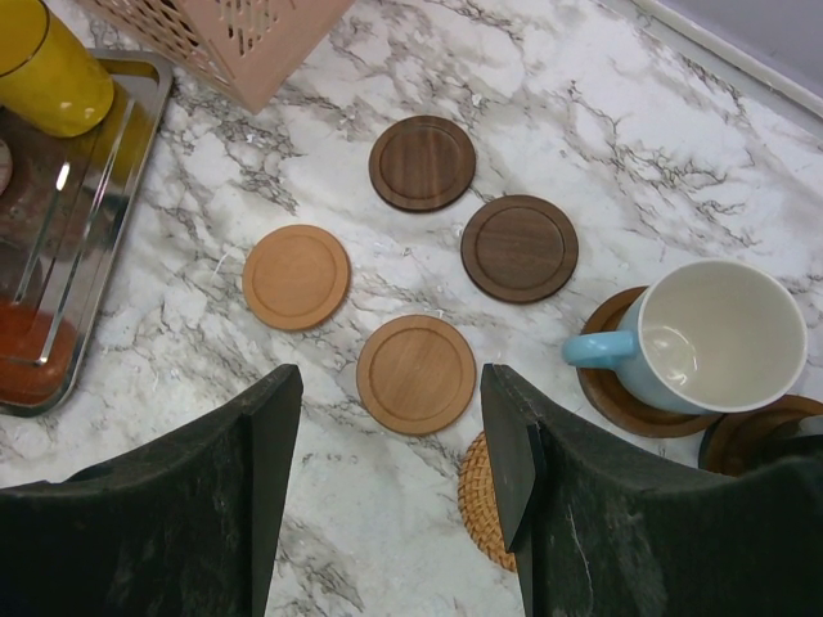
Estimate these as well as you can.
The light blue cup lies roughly 27.2 centimetres from the fingertips.
